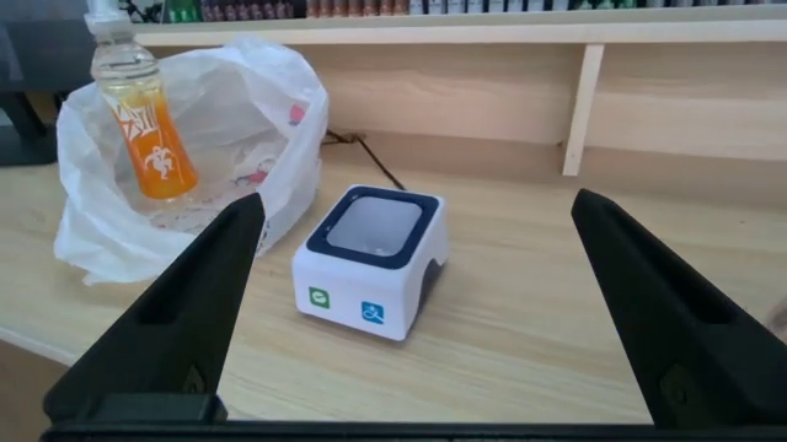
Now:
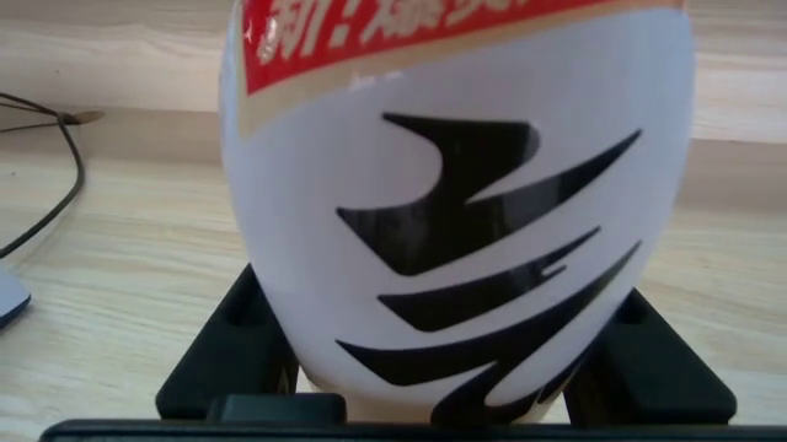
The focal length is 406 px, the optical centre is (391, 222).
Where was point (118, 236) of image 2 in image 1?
[459, 222]
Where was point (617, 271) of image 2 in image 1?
out of view
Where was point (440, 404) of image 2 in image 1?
out of view
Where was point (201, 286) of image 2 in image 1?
[551, 257]
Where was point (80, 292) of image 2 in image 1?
[466, 256]
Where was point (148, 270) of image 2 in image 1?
[502, 245]
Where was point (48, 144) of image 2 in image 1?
[345, 156]
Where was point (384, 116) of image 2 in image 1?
out of view
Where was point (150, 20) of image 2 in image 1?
[423, 66]
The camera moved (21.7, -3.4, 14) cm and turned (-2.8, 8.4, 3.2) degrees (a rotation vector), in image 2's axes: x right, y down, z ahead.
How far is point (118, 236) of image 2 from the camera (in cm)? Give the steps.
Match in image 1: (459, 222)
Lens distortion: small
Corrected for the turn = (459, 222) rotated by (2.8, -8.4, -3.2) degrees = (398, 200)
Parallax in x = 398 - 118 = 280 px
Pixels from centre = 398 - 391 = 7 px
Depth = (focal length * move right - pixels from centre * move ahead) / parallax = (406 * 21.7 - 7 * 14) / 280 = (8810.2 - 98) / 280 = 8712.2 / 280 = 31.1 cm
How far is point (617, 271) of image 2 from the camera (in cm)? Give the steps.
Match in image 1: out of view, so can't triangulate
Depth ≈ 6.2 cm
